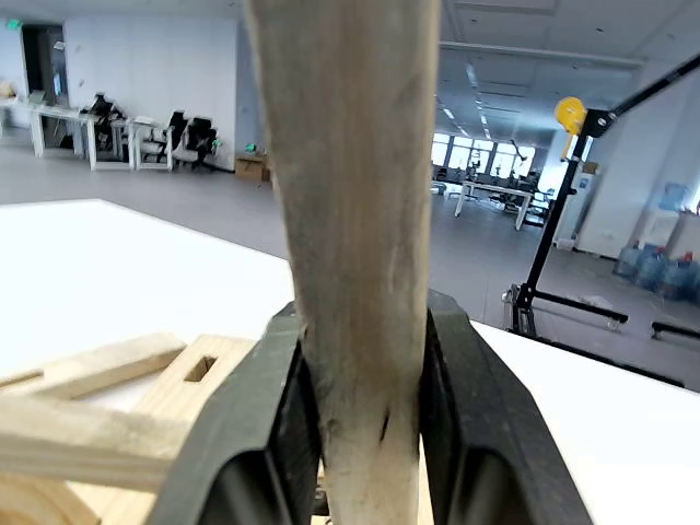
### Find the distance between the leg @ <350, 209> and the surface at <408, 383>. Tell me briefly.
Approximately 3.8 cm.

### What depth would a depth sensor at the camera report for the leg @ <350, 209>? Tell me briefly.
Around 5.7 cm.

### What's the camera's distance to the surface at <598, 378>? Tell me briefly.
It's about 38.2 cm away.

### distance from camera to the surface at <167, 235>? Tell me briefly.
The camera is 59.1 cm from the surface at <167, 235>.

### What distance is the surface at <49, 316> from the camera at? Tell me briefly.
Approximately 32.9 cm.

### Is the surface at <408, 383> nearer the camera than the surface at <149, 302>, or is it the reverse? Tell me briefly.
The surface at <408, 383>, I think.

